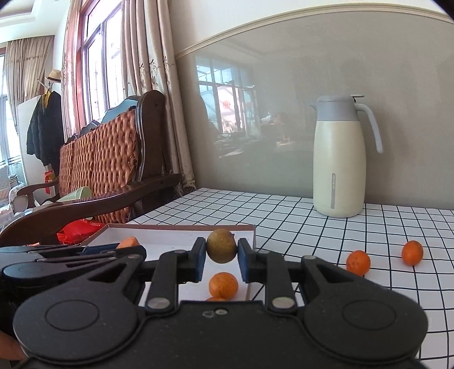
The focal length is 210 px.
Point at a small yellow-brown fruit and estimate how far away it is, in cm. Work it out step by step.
Location: (221, 246)
Opposite edges: (215, 229), (226, 262)
Apparent span = √((226 - 215)² + (262 - 229)²) = 35 px
Real span ≈ 2.3 cm
Distance = focal length · real span / apparent span = 210 · 2.3 / 35 = 13.8 cm
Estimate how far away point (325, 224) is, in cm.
41.0
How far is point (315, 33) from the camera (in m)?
0.421
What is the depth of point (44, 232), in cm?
39.1
